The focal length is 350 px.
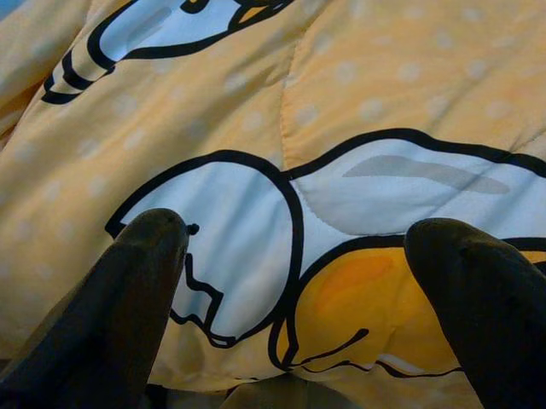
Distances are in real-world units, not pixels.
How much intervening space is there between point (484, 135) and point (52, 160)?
207mm

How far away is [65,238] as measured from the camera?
18.1cm

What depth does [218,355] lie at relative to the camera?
0.209m

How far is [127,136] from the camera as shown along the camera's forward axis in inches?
6.87

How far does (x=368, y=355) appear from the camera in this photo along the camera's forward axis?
7.35 inches

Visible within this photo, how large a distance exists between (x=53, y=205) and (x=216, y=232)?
0.283 ft

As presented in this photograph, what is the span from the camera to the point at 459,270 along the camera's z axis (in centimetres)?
7.9

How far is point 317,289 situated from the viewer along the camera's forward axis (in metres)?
0.167

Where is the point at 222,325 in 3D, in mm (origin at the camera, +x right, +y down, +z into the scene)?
(-27, 67, 190)

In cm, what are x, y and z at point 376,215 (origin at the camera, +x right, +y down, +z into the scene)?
(4.7, 0.6, 15.6)

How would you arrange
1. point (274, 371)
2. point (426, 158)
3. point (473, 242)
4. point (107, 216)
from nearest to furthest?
point (473, 242), point (426, 158), point (107, 216), point (274, 371)

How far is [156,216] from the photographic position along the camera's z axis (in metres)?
0.093

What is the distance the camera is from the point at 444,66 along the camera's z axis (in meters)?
0.163

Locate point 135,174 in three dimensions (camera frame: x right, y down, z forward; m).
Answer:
(-0.068, -0.014, 0.173)

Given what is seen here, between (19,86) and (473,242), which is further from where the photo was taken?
(19,86)

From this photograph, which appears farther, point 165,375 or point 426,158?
point 165,375

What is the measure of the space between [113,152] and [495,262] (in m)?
0.167

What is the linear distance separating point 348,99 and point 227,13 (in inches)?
3.21

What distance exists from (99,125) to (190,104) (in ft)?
0.159

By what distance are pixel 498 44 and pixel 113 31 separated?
19.1 cm

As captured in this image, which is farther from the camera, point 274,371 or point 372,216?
point 274,371

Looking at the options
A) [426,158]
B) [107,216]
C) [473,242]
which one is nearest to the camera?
[473,242]

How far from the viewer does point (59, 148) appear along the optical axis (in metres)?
0.179
